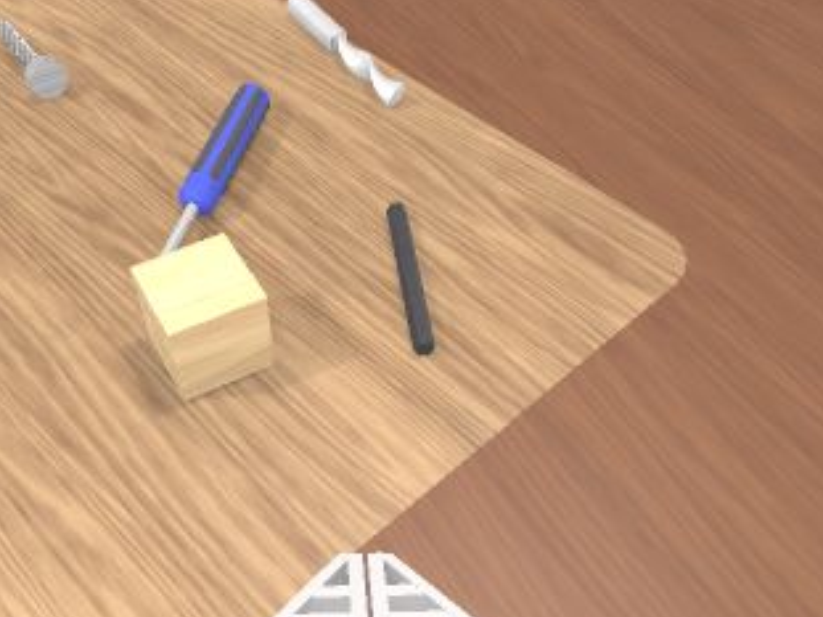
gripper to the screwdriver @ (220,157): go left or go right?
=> left
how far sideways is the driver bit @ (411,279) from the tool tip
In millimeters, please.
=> right by 20
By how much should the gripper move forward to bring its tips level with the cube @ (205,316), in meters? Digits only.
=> 0.082
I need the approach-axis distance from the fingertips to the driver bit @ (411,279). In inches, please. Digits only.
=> 4.7
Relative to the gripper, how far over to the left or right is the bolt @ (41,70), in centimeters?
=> left by 10.6
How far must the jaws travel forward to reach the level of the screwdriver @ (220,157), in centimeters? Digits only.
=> 16.4
